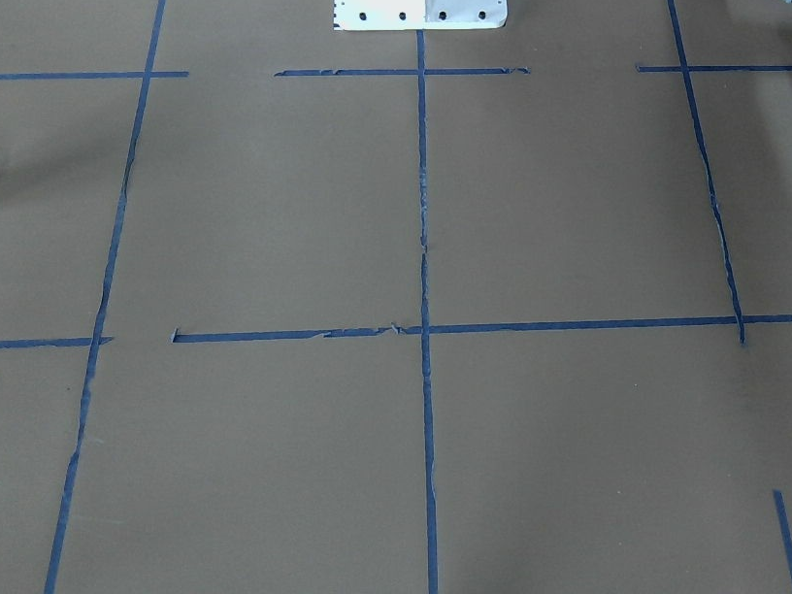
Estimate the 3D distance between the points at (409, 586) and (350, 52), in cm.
73.0
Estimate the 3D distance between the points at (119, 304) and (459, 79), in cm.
55.7
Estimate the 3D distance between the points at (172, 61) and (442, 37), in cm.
40.1
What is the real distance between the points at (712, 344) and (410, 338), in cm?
38.3
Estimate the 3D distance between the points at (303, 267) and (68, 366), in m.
0.298
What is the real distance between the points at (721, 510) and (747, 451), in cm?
7.8
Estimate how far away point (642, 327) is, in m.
0.852
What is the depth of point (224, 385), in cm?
80.3
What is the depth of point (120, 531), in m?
0.730
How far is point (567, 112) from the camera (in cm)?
98.3
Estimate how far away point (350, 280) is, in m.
0.859
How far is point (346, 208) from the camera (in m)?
0.904
